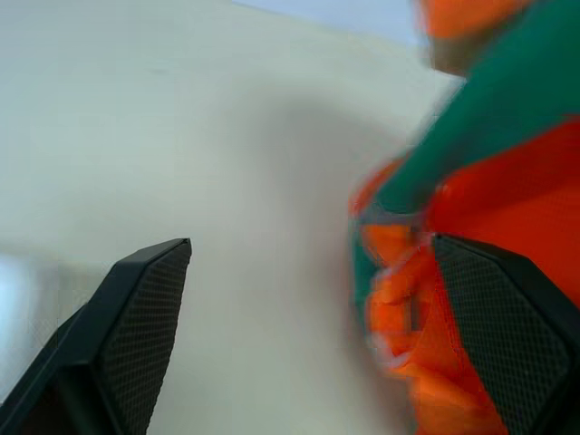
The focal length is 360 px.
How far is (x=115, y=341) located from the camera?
0.200 ft

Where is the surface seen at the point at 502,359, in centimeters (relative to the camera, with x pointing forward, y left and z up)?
(7.3, -4.5, -3.0)

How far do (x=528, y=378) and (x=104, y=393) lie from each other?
0.076 m

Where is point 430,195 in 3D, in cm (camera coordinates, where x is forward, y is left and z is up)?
(13.6, -5.5, 0.8)

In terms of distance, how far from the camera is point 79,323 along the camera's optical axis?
0.062 meters

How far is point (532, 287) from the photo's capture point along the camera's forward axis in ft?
0.226

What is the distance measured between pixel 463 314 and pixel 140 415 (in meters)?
0.077

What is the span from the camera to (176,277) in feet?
0.304

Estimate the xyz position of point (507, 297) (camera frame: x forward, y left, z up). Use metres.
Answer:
(0.072, -0.045, -0.016)

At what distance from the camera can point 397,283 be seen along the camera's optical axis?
0.148m

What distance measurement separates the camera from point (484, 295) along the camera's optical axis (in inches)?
3.13

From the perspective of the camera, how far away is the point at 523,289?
2.71 inches

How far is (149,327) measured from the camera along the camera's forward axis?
7.4cm

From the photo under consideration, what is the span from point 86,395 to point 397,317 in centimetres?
12.7

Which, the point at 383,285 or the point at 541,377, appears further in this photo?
the point at 383,285

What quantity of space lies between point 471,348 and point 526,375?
0.019 metres

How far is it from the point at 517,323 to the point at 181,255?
0.258 feet

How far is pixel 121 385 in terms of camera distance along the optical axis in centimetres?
6.3
